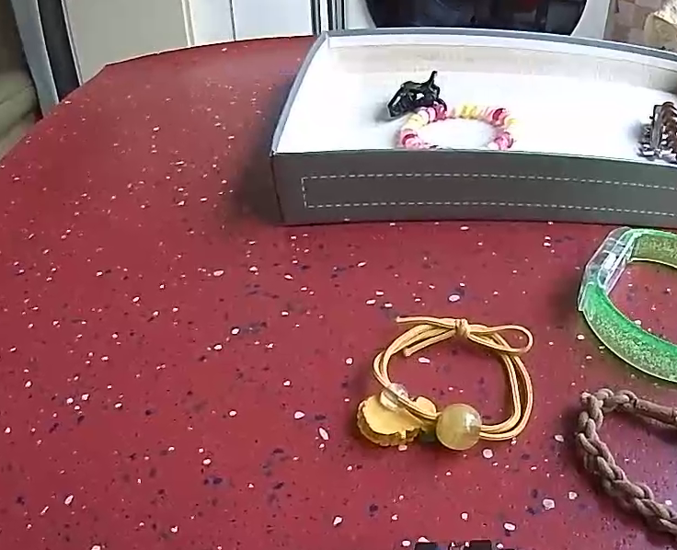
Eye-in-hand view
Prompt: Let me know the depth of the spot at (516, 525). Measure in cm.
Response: 13.7 centimetres

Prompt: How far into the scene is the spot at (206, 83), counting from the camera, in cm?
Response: 44.1 centimetres

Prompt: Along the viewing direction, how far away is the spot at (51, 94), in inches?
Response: 42.7 inches

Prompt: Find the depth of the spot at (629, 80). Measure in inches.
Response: 15.2 inches

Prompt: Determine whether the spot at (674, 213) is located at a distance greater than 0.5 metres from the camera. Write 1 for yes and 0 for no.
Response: 0

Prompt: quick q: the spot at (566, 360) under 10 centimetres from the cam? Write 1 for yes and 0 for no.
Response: 0

